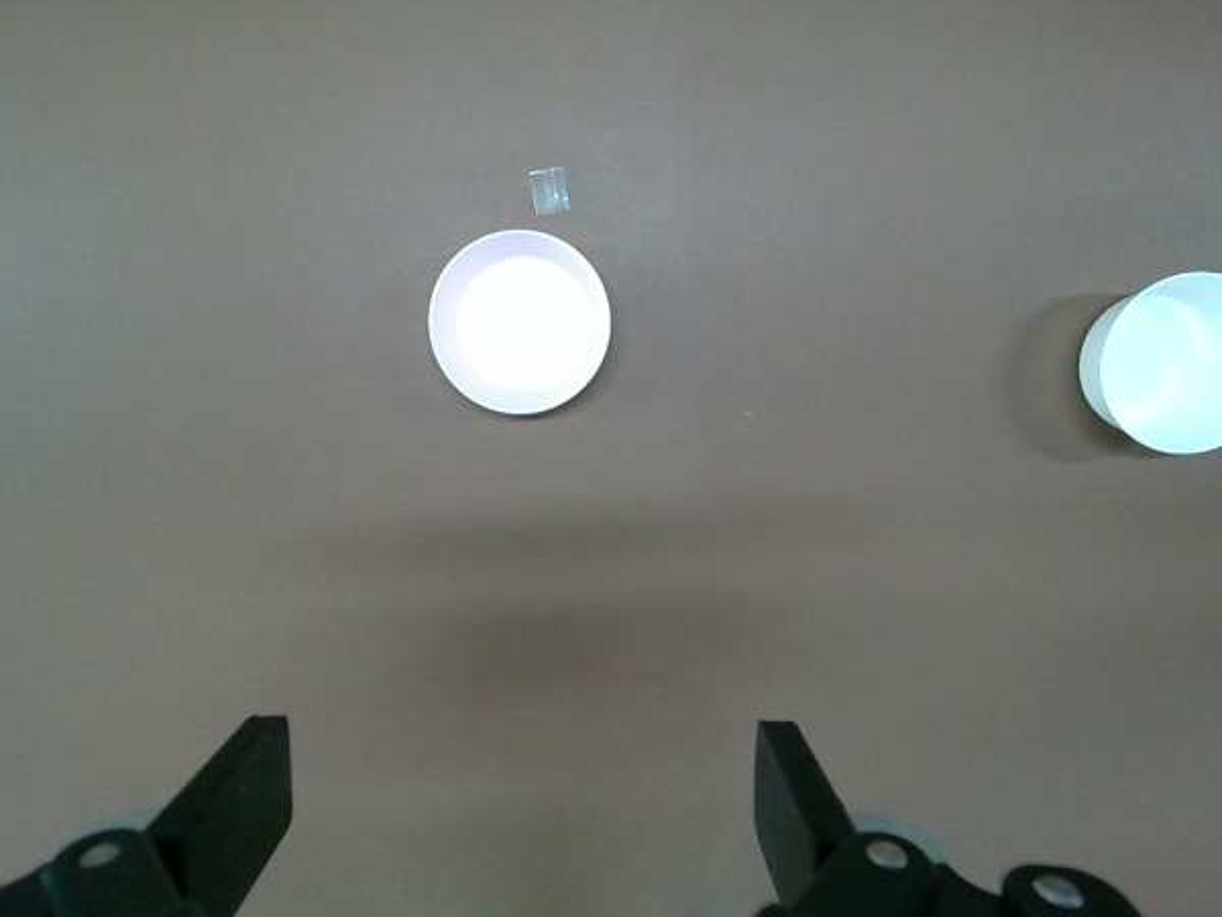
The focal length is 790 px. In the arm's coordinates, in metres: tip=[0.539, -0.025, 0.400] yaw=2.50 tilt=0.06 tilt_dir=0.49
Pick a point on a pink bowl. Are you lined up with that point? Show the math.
Pink bowl: pixel (518, 322)
Where the gripper would land: (578, 440)
Gap right in the image ~ -0.041 m
Gap up in the image ~ 0.084 m
Image right, in the arm's axes = (cos(yaw), sin(yaw)) = (cos(2.50), sin(2.50)) = (-0.801, 0.598)
Image up, in the arm's axes = (-sin(yaw), cos(yaw)) = (-0.598, -0.801)
Move = gap right * image right + gap up * image up = -0.041 * (-0.801, 0.598) + 0.084 * (-0.598, -0.801) = (-0.017, -0.092) m
Goal = tip + move = (0.539, -0.025) + (-0.017, -0.092) = (0.522, -0.117) m
Length of the move = sqrt((-0.017)**2 + (-0.092)**2) = 0.094 m
Lined up (within 0.02 m)? 0.094 >= 0.02, so no
